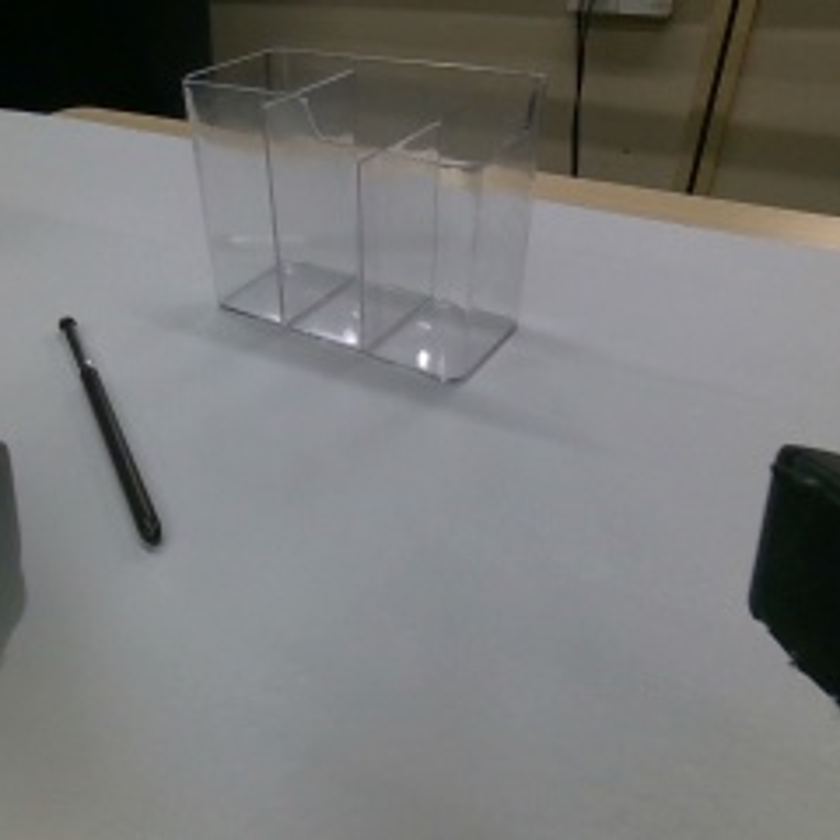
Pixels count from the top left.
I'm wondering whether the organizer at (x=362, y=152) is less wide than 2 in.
no
